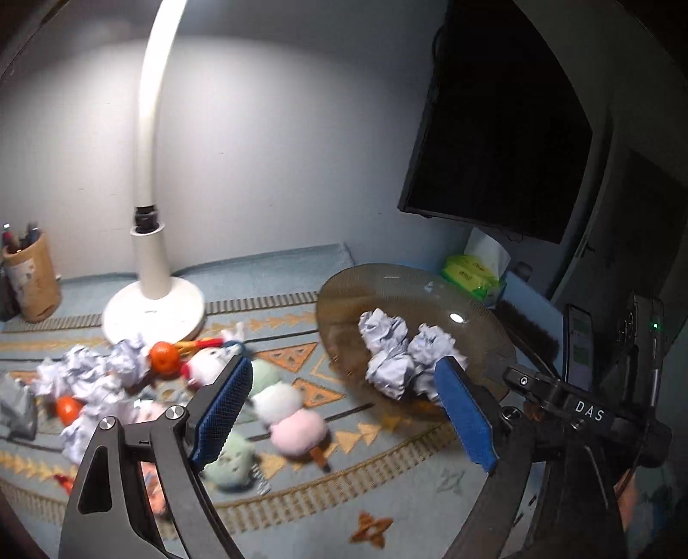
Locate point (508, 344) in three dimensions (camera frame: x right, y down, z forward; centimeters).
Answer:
(22.9, 7.8, 30.2)

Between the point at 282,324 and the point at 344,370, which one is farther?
the point at 282,324

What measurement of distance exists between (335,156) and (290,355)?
0.317 m

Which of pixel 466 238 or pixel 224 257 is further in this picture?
pixel 466 238

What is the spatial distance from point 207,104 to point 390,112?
0.991ft

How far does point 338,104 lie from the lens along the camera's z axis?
0.346 m

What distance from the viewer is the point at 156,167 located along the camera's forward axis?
281 mm

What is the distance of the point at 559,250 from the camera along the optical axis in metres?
1.178

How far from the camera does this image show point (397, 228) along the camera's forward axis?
550 mm

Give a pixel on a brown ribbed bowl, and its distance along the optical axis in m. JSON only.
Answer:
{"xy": [344, 301], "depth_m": 0.365}

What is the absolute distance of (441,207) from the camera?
1.364ft

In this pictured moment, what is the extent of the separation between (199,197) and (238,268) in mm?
140

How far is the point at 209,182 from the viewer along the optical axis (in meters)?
0.335

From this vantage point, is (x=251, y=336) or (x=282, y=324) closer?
(x=251, y=336)

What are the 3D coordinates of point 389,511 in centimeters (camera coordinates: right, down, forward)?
(4.5, 20.7, 17.6)

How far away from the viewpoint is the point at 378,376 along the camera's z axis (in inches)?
10.84

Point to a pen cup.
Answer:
(32, 280)

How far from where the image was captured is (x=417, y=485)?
0.663 ft

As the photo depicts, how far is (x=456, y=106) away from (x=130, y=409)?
0.557 metres
